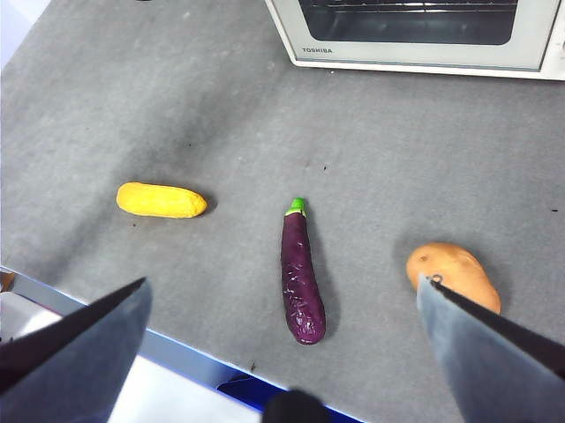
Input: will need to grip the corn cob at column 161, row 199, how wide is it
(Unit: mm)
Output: around 40 millimeters
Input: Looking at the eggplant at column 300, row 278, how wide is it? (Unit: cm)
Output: around 3.6 centimeters
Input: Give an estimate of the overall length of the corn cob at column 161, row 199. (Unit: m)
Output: around 0.125 meters
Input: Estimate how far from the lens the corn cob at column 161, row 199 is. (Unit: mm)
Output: around 505 millimeters
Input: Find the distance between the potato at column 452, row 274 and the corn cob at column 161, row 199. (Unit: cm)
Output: around 35.0 centimeters
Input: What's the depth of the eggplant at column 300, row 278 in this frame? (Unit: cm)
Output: around 41.1 centimeters
